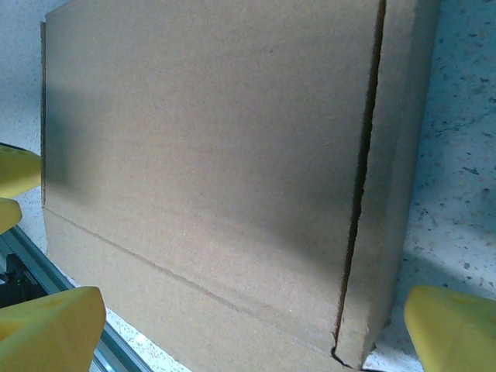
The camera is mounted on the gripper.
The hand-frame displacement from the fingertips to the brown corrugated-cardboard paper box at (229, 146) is 0.010 meters to the left, 0.032 meters up and 0.052 meters forward.
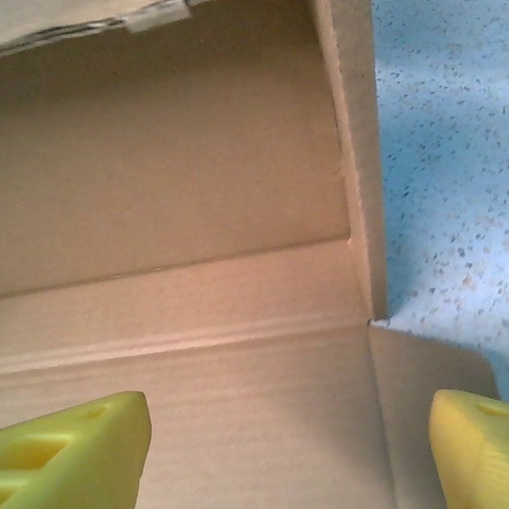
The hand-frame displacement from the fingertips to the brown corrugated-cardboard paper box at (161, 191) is 0.055 meters to the left, 0.018 meters up and 0.107 meters forward.
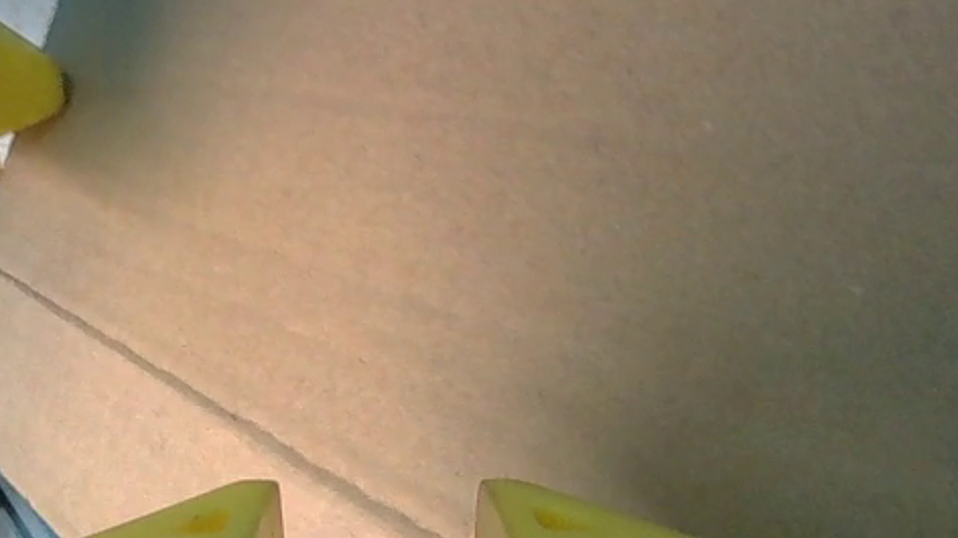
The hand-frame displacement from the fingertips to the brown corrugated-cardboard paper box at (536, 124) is 0.030 meters to the right, 0.024 meters up and 0.071 meters forward.
